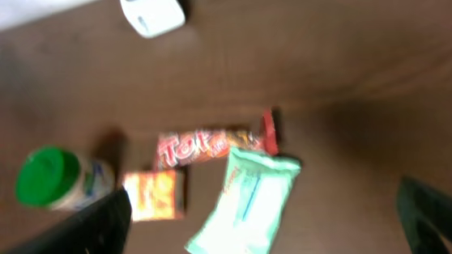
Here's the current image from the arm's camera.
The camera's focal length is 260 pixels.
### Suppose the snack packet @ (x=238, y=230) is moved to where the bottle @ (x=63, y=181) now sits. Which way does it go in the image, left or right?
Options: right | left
left

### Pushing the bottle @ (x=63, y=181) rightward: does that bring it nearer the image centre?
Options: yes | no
yes

